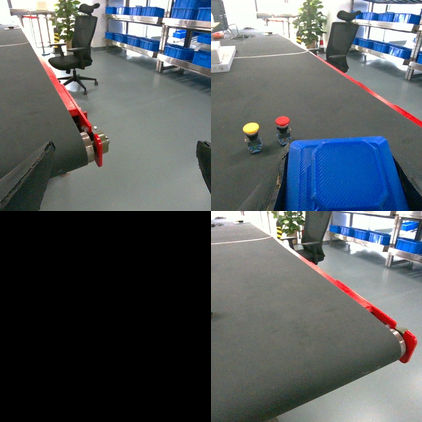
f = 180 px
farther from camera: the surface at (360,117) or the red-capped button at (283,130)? The surface at (360,117)
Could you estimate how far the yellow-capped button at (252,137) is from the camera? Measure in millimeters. 454 millimeters
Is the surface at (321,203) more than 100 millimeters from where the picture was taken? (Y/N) N
